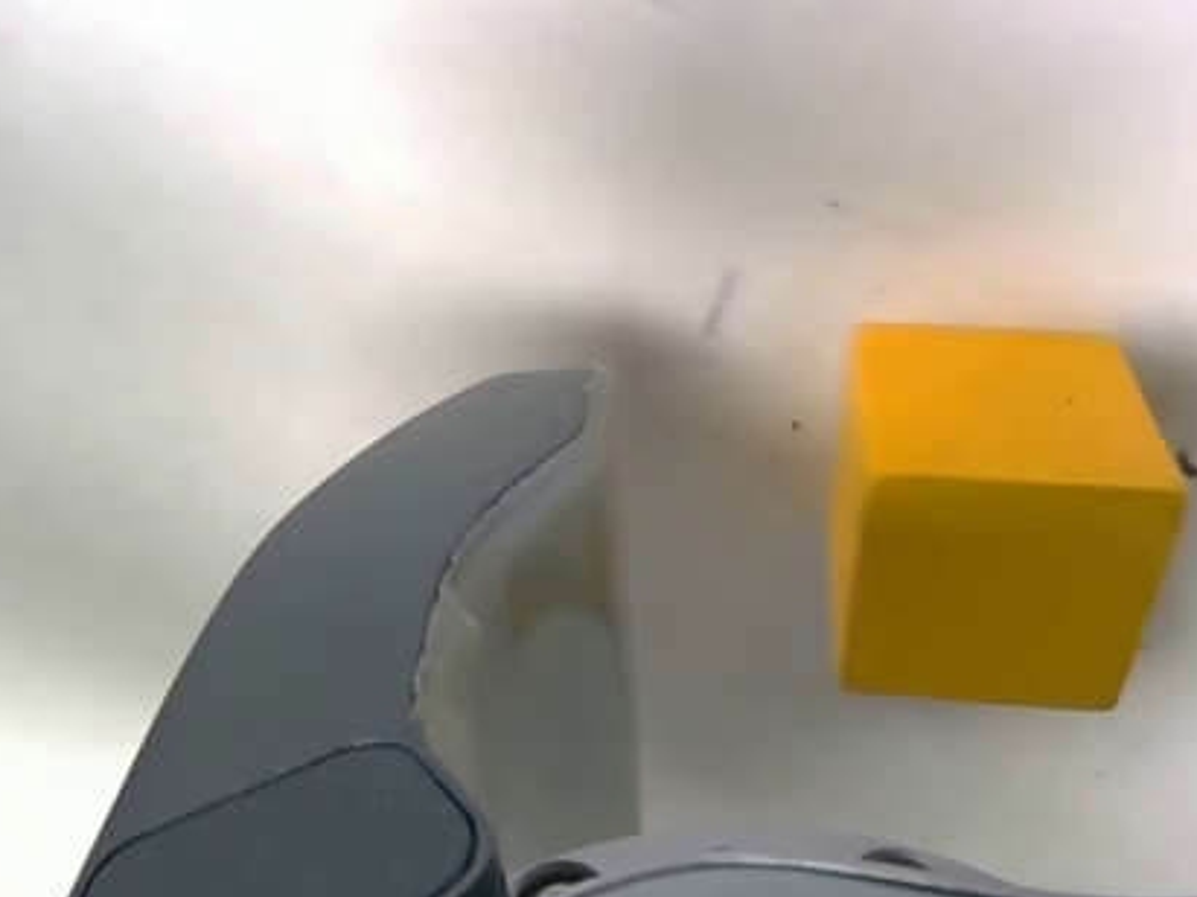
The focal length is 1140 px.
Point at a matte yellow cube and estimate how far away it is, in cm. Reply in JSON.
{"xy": [1009, 493], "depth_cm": 14.2}
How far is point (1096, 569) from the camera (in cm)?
14.7
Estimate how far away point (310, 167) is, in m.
0.171
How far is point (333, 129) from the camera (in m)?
0.167
